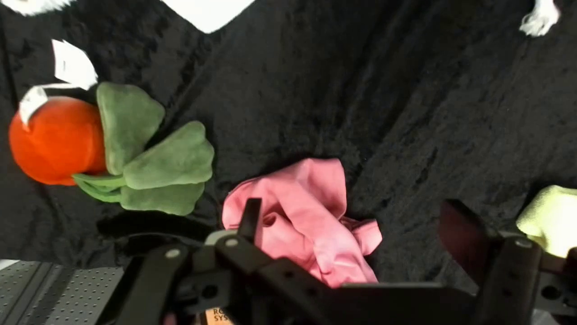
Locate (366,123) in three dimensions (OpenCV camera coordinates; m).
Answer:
(0.074, -0.040, 0.322)

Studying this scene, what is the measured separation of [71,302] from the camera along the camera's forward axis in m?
1.002

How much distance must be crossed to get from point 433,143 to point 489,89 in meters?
0.069

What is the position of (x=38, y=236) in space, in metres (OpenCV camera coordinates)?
(-0.281, 0.080, 0.370)

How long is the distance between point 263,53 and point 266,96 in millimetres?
39

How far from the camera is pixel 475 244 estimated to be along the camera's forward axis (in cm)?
13.1

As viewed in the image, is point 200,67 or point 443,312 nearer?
point 443,312

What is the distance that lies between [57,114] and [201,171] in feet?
0.389

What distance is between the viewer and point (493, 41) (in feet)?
0.953

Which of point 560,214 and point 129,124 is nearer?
point 129,124

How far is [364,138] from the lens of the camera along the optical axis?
329mm

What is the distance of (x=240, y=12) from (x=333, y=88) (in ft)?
0.340

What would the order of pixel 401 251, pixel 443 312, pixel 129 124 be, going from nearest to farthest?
pixel 443 312 → pixel 129 124 → pixel 401 251

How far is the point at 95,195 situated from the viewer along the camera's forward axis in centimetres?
28.1

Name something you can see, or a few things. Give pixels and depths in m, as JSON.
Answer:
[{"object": "red plush vegetable", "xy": [58, 140], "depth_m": 0.251}, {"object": "crumpled pink cloth", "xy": [311, 212], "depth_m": 0.316}]

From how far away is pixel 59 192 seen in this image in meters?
0.347

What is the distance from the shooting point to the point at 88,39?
0.928 ft

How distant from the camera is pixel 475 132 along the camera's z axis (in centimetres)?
32.8
